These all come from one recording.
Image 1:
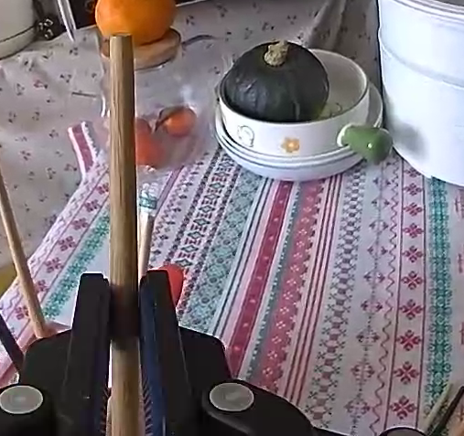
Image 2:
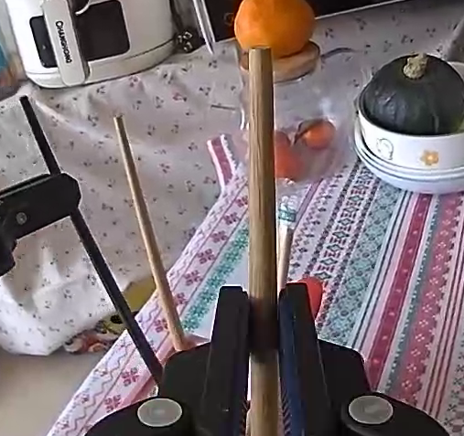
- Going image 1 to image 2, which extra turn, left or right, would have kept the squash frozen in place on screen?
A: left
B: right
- B
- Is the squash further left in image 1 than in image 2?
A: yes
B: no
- A
